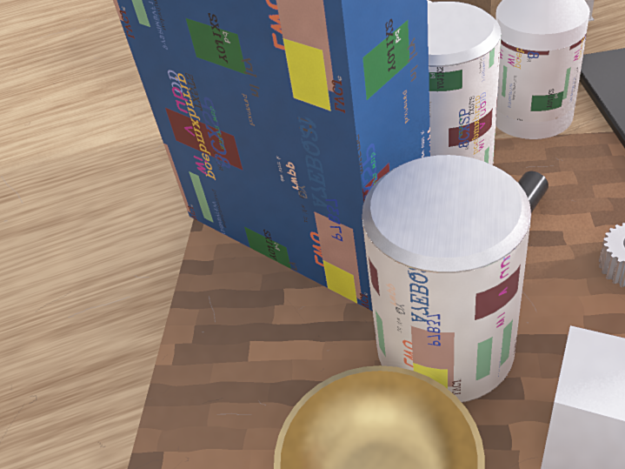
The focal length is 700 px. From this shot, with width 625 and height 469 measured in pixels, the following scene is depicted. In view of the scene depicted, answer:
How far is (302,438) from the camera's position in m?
0.342

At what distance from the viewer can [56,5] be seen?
76.0cm

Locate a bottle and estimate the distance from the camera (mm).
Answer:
(540, 52), 453 mm

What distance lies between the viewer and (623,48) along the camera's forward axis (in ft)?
1.811

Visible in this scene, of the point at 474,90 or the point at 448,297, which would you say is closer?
the point at 448,297

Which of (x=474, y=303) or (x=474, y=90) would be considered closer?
(x=474, y=303)

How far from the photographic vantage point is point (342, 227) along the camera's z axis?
1.232ft

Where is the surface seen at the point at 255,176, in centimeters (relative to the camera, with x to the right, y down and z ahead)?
(-3.2, -3.3, 39.9)

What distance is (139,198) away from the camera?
514 mm

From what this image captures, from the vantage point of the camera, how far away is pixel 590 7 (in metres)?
0.594

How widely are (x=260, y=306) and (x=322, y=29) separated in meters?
0.191

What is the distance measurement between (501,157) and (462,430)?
22.8cm

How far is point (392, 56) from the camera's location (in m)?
0.318

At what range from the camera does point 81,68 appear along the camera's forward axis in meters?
0.658

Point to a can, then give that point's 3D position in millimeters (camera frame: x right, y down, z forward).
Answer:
[448,270], at (56, 15, 288)

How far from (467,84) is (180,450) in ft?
0.809

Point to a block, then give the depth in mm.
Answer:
[609,410], 286 mm

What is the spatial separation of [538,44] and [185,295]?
0.275 m

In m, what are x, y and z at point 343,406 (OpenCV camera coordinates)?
(0.016, 0.086, 0.355)
